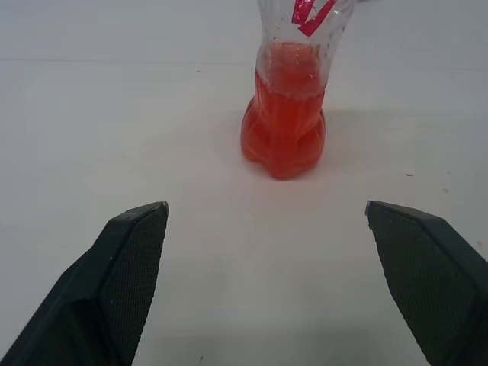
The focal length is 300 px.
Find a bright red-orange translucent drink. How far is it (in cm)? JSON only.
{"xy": [284, 123], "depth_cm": 17.7}
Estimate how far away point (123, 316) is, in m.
0.066
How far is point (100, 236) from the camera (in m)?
0.072
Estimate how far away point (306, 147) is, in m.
0.191
